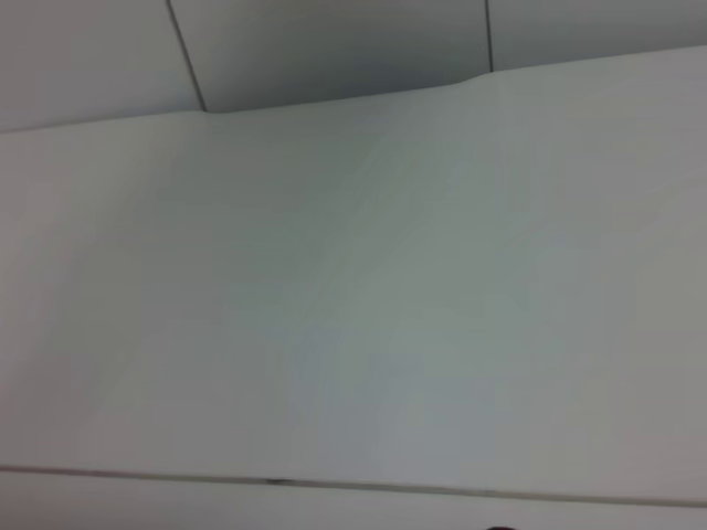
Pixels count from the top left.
Which is closer to the camera if you compare the point at column 204, row 269 and the point at column 433, row 448?
the point at column 433, row 448

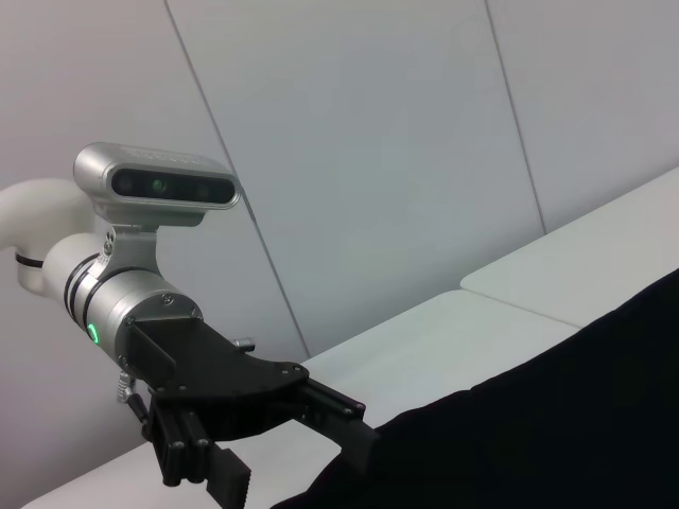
Which is closer to the camera if you compare the point at column 605, row 139 and the point at column 286, row 71?
the point at column 286, row 71

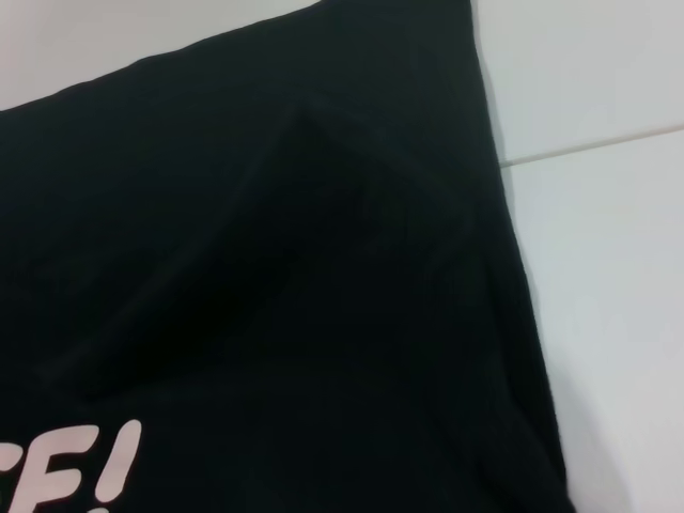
Which is closer to the camera if you compare the point at column 345, row 378 and the point at column 170, row 72?
the point at column 345, row 378

